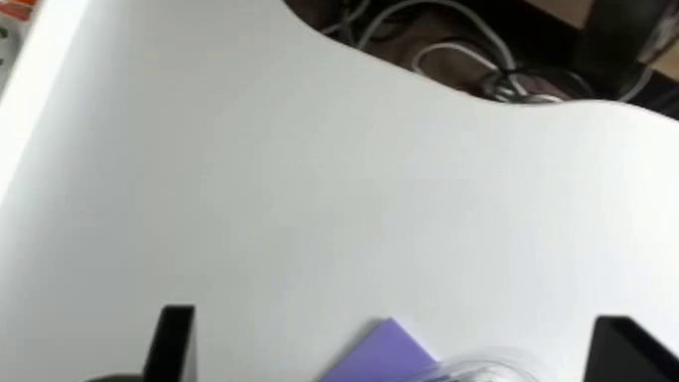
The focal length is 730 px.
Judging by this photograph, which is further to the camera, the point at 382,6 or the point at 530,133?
the point at 382,6

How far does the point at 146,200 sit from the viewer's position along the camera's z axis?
0.473 m

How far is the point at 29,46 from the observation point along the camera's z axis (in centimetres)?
47.2

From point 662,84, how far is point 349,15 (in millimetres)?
486

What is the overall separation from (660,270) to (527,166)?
9.0cm

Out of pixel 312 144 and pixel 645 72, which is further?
pixel 645 72

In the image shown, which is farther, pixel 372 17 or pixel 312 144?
pixel 372 17

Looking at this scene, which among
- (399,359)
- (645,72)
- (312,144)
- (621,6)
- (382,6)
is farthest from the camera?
(382,6)

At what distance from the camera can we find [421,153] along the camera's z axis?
1.472ft

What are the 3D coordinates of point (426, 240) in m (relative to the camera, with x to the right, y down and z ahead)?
(0.051, 0.030, 0.438)

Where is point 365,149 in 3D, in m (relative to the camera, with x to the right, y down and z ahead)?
(0.015, -0.025, 0.455)

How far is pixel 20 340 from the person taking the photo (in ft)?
1.538

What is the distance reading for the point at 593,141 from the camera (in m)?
0.434

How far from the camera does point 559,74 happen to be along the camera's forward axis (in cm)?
117.1

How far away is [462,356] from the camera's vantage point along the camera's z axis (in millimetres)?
423

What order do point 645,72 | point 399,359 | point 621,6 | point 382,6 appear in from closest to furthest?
point 399,359 < point 621,6 < point 645,72 < point 382,6

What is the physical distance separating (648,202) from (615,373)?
29.5 cm

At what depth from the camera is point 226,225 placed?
460 millimetres

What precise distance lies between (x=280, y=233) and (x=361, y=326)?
0.250ft

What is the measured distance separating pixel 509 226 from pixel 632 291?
7.3 cm

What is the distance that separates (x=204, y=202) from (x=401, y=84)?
0.470 feet

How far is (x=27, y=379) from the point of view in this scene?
46.3cm

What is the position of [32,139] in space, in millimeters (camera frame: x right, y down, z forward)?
(-215, -36, 496)
